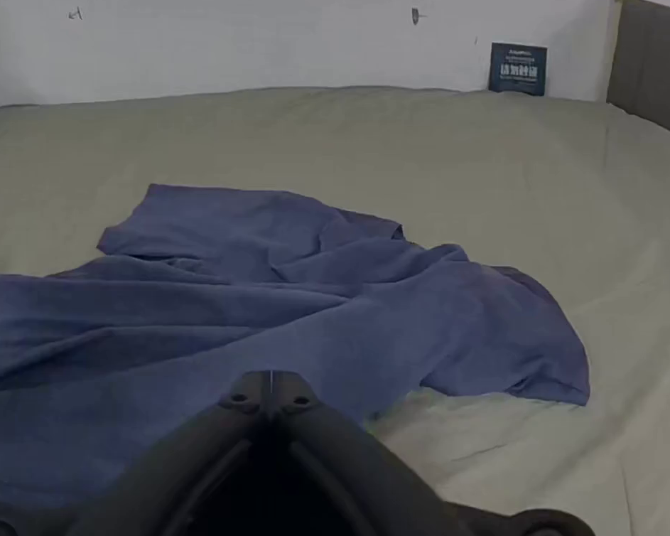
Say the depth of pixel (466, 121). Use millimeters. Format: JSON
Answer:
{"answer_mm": 768}
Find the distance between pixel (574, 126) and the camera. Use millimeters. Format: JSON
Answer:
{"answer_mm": 760}
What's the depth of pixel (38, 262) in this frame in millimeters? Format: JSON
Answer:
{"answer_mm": 416}
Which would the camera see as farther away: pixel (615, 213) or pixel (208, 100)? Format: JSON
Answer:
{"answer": "pixel (208, 100)"}
